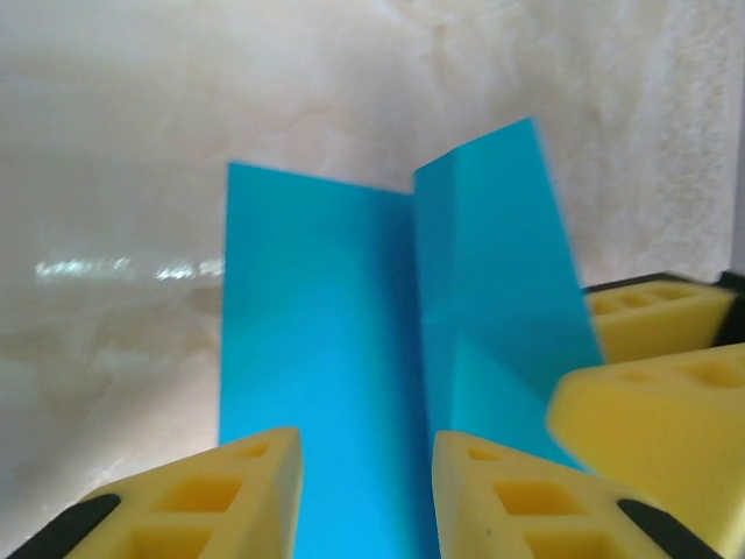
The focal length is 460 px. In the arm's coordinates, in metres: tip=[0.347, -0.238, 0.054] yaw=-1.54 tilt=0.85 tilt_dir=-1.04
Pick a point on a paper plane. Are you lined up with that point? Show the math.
Paper plane: at (339, 362)
Spot straight below the gripper: (262, 401)
Gap right in the picture ≈ 0.026 m
Gap up in the picture ≈ 0.007 m
Picture right, in the arm's axes = (cos(yaw), sin(yaw)) = (cos(-1.54), sin(-1.54)) = (0.031, -1.000)
Picture up, in the arm's axes = (-sin(yaw), cos(yaw)) = (1.000, 0.031)
Move = gap right × picture right + gap up × picture up = 0.026 × (0.031, -1.000) + 0.007 × (1.000, 0.031) = (0.008, -0.026) m
Target = tip + move = (0.347, -0.238) + (0.008, -0.026) = (0.355, -0.264) m
Distance to move = √(0.008² + (-0.026)²) = 0.027 m
Lined up (within 0.02 m)? 0.027 ≥ 0.02, so no
